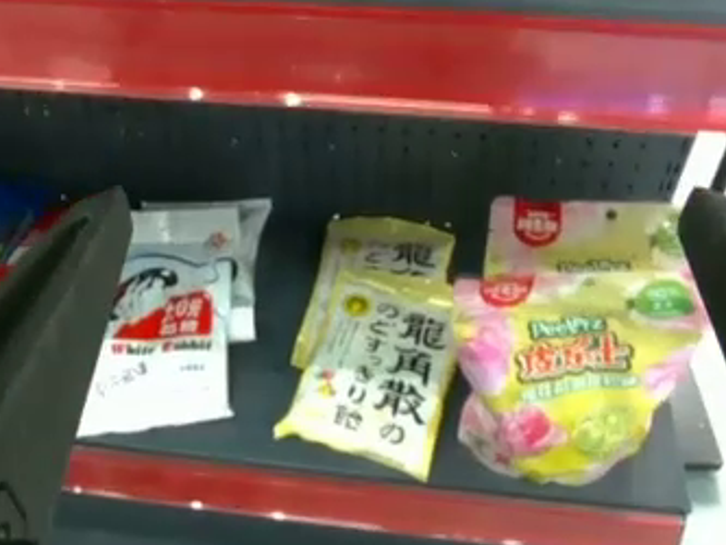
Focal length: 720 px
**Question:** what is distance of the spot at column 570, row 251 to the camera
1. 52.0 cm
2. 26.8 cm
**Answer:** 1

**Question:** checking depth order, the spot at column 291, row 182 or the spot at column 613, row 397 nearer the camera?
1. the spot at column 613, row 397
2. the spot at column 291, row 182
**Answer:** 1

**Question:** Is the spot at column 293, row 365 in front of the spot at column 92, row 513, as seen from the camera?
1. No
2. Yes
**Answer:** 2

**Question:** Tell me if the spot at column 356, row 376 is nearer to the camera than 50 cm.
1. No
2. Yes
**Answer:** 1

**Question:** At what distance from the camera does the spot at column 565, row 190 appear?
1. 35.4 cm
2. 72.0 cm
**Answer:** 2

